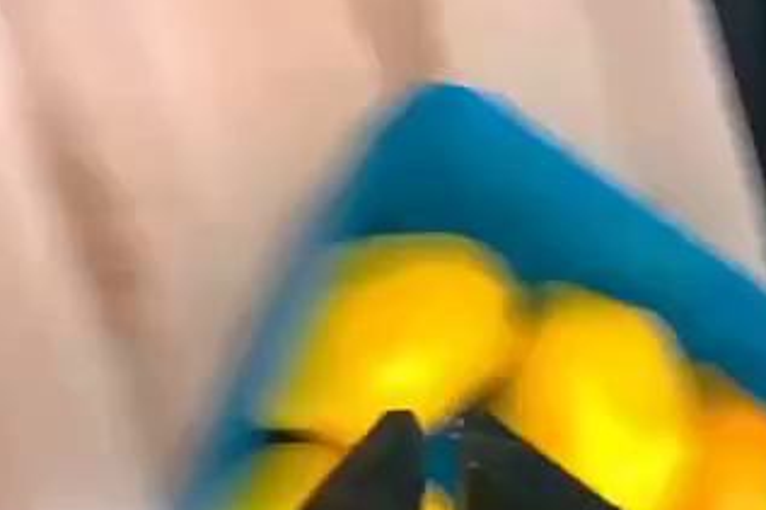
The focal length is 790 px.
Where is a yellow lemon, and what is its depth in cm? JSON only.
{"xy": [407, 337], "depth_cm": 17.4}
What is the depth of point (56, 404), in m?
0.19
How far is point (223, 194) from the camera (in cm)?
20.7
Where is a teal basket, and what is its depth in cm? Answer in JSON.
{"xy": [460, 172], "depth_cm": 19.8}
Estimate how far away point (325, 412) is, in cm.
17.0
